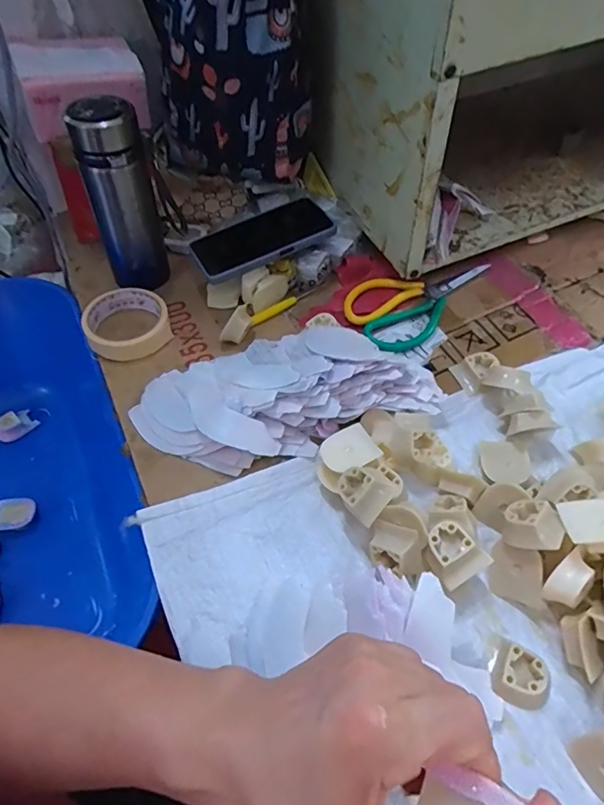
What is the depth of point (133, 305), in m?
0.56
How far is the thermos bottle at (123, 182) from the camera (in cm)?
57.5
